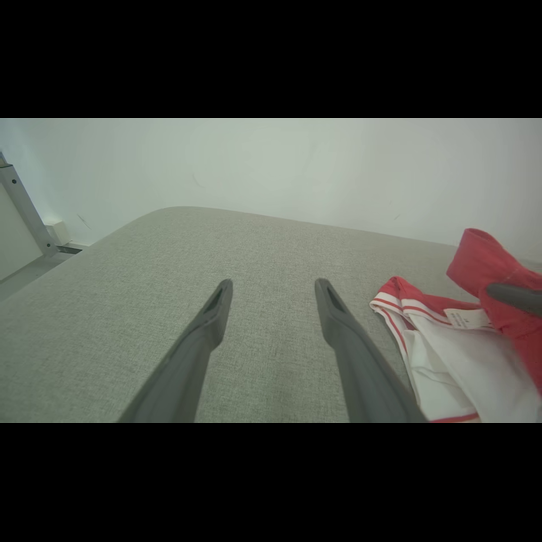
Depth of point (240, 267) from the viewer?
0.275 m
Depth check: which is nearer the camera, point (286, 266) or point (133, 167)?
Point (286, 266)
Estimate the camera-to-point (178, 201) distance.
0.637 m
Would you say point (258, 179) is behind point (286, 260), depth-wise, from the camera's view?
Yes
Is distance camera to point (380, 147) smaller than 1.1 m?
Yes
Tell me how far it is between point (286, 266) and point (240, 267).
0.062 m
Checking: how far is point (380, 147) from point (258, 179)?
0.319 m
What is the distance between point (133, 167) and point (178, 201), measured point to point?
0.158 m
